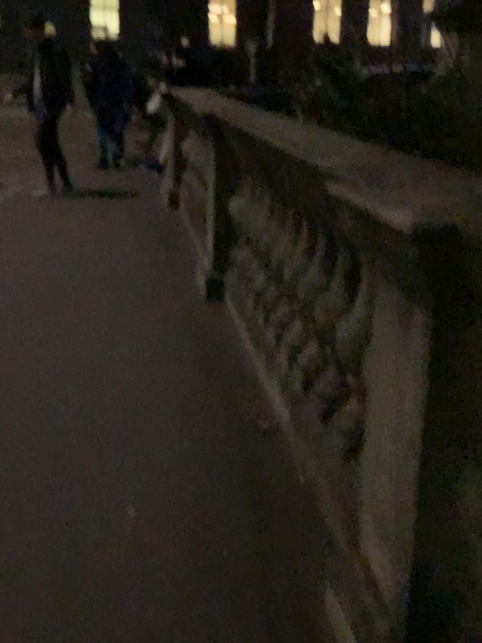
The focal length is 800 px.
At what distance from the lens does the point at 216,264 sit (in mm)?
4604

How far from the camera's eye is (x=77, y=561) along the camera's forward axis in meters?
2.23

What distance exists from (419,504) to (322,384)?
3.75 ft

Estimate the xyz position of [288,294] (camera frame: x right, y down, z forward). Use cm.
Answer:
(19, -11, 319)

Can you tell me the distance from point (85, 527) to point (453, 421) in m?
1.32

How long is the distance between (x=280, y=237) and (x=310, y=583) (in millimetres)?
1626

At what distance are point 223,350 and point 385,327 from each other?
2053 millimetres

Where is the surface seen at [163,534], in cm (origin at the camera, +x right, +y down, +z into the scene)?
(-22, 62, 236)

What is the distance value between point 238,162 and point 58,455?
189 cm

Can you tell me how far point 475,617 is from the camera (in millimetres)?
1531

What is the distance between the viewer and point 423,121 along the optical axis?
3.51 meters

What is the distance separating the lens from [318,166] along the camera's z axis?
2240 millimetres

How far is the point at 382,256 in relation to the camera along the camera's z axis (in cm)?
153

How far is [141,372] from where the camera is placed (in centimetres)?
359

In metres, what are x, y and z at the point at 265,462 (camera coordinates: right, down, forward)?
(0.09, 0.49, 2.80)

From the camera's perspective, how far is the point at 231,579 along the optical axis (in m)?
2.16

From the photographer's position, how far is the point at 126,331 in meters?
4.12
